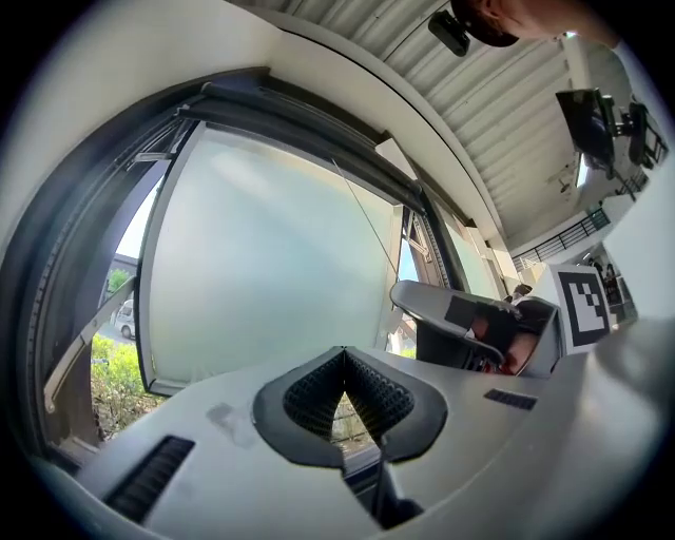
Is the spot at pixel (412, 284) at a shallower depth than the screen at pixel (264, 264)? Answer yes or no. yes
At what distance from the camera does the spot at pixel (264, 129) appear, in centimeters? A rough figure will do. roughly 34 centimeters
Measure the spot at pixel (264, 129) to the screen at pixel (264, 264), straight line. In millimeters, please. roughly 394 millimeters
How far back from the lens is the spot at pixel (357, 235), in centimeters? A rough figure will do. roughly 58 centimeters
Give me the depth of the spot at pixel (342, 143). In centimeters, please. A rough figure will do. roughly 42 centimeters
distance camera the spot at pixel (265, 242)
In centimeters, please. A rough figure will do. roughly 42 centimeters
